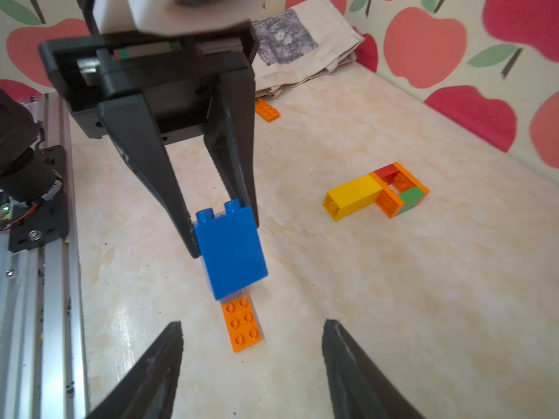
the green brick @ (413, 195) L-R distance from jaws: 23.3 centimetres right
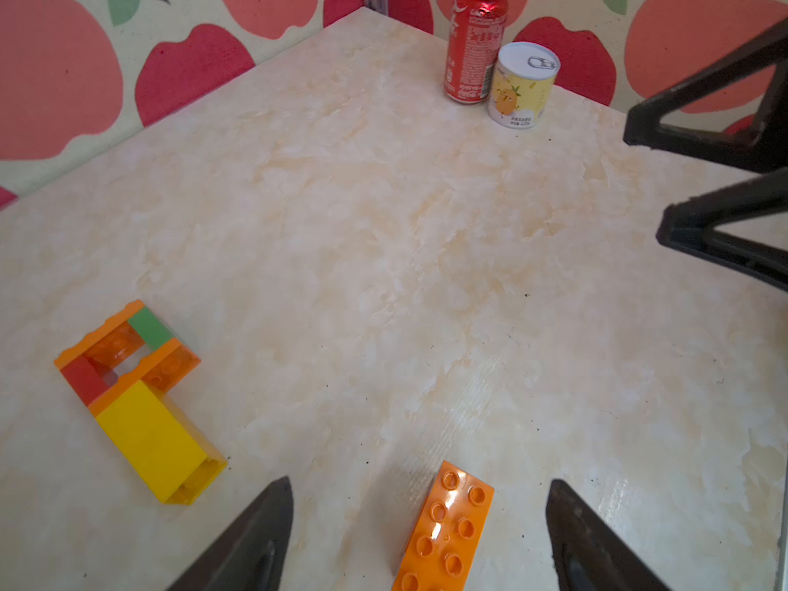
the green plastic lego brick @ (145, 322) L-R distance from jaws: 20.9 centimetres left
